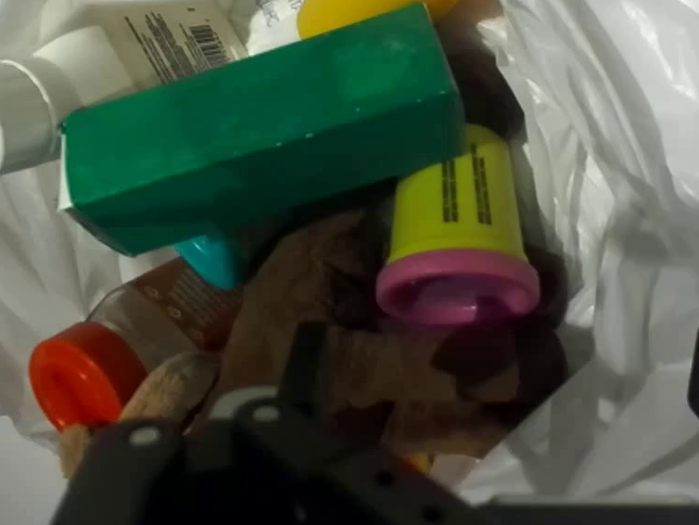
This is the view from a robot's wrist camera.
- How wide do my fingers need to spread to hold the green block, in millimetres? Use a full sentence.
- To grasp the green block, the gripper must open about 46 mm.
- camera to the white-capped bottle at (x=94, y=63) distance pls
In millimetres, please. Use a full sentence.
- From where the picture was taken, the white-capped bottle at (x=94, y=63) is about 211 mm away.
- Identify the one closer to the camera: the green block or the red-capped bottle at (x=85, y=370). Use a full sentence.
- In the depth comparison of the green block and the red-capped bottle at (x=85, y=370), the closer one is the green block.
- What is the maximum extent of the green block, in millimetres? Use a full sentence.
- Taking its longest dimension, the green block measures about 113 mm.
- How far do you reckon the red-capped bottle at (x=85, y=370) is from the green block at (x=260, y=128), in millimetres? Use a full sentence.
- The red-capped bottle at (x=85, y=370) and the green block sit about 101 mm from each other.
